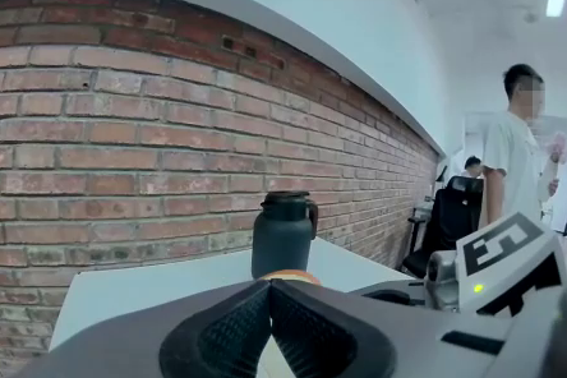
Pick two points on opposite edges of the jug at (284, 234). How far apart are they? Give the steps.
Real size ≈ 14.1 cm
Edges: (253, 234), (316, 234)
Size in pixels = 316 - 253 = 63 px
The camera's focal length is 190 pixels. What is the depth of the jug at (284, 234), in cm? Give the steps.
Distance = focal length × real size / size in pixels = 190 × 14.1 / 63 = 42.5 cm
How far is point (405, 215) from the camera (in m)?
1.58
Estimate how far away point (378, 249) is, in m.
1.30
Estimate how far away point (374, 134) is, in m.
0.99
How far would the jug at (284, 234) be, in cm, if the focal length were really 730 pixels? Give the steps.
Distance = focal length × real size / size in pixels = 730 × 14.1 / 63 = 163.4 cm
